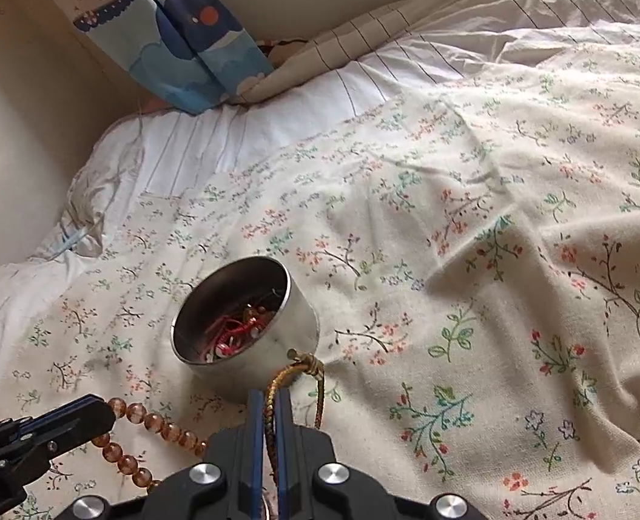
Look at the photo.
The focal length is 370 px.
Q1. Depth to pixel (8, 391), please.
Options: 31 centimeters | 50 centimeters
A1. 31 centimeters

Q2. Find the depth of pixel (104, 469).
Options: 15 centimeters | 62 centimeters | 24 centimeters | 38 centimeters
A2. 24 centimeters

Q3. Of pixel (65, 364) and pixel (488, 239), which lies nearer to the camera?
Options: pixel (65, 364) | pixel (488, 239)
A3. pixel (488, 239)

